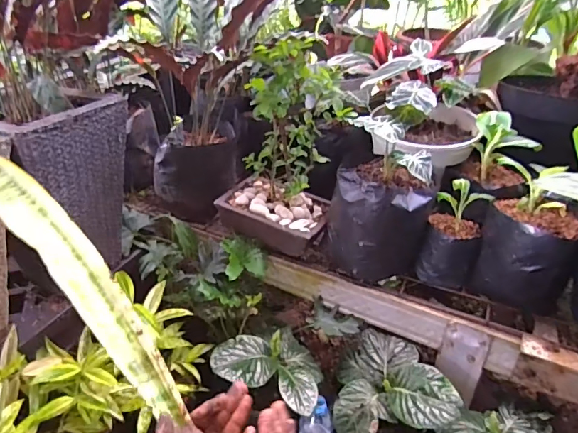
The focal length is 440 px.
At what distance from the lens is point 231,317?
3.319 ft

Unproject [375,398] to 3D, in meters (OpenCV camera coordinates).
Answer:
(0.158, 0.336, 0.828)

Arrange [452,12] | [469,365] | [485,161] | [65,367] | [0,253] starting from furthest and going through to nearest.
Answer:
[452,12] > [485,161] > [469,365] > [65,367] > [0,253]

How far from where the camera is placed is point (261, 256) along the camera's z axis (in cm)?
94.0

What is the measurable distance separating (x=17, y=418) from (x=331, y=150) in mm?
813

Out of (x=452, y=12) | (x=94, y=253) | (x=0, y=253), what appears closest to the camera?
(x=94, y=253)

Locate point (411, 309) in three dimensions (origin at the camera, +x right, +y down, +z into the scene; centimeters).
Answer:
(22.8, 17.6, 85.4)

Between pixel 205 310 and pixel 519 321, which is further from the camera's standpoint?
pixel 205 310

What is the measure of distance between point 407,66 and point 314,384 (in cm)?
71.9

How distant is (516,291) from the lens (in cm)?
82.5

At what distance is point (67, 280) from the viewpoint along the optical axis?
0.381m

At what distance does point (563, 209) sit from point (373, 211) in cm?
31.8

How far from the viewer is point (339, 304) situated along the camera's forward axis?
90.6 centimetres

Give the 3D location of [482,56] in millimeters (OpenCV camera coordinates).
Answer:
(464, -388, 1113)

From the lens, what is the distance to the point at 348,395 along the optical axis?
0.834 m

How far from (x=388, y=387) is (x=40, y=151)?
720 mm

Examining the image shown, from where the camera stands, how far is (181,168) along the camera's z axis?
93.7cm

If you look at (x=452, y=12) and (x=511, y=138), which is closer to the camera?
(x=511, y=138)

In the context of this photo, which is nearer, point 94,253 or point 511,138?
point 94,253

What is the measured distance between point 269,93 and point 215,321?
1.770ft

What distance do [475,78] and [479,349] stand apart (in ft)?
2.252

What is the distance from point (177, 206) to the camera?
1032 millimetres

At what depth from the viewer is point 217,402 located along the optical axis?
1.191ft
